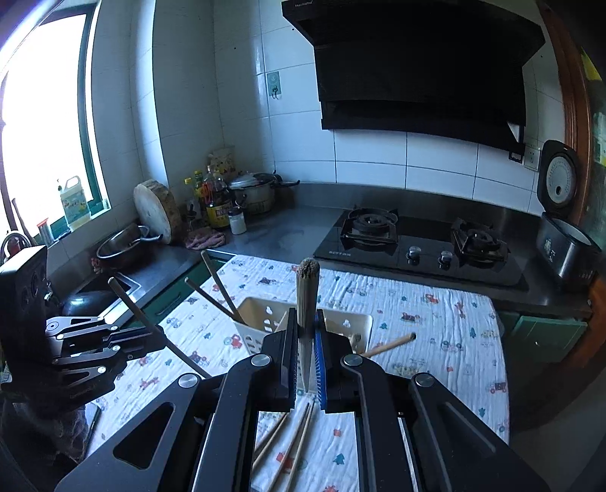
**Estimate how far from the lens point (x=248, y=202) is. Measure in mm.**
1058 mm

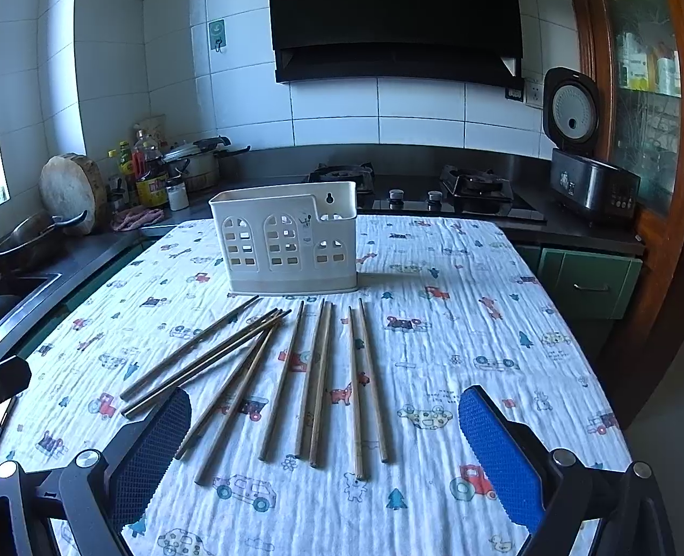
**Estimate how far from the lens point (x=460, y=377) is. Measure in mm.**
315 mm

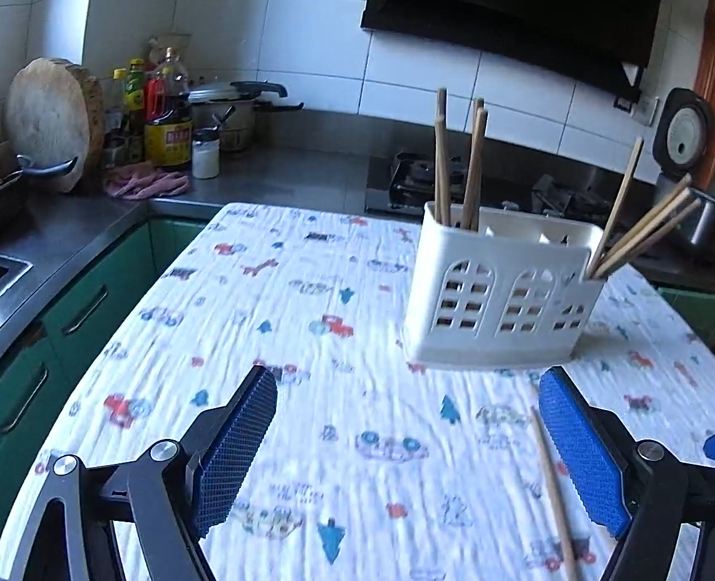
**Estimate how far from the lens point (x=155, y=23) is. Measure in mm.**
829 mm

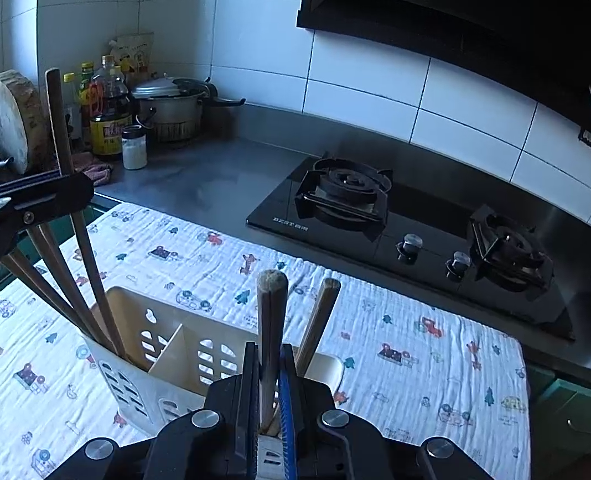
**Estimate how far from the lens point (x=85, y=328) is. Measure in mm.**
196 mm

